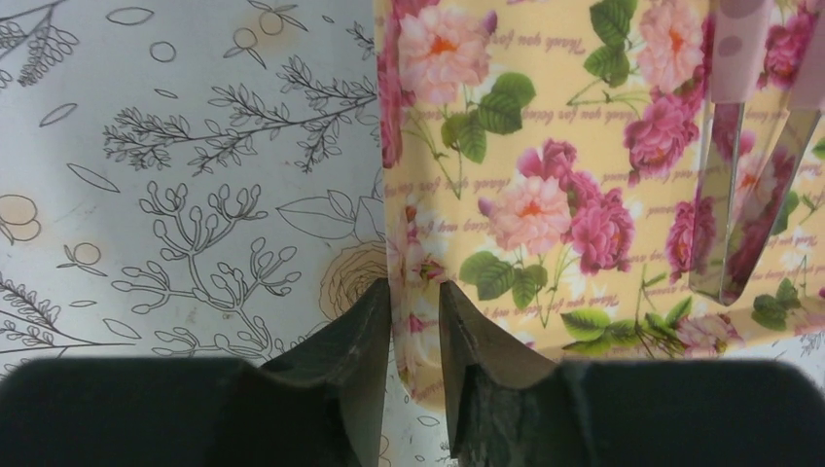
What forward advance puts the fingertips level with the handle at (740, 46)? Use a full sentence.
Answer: In the pointing direction, the distance still to close between the jaws and the handle at (740, 46) is 3 in.
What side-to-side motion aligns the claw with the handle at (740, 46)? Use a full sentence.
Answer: The TCP must translate sideways to align with the handle at (740, 46), by 5 in right.
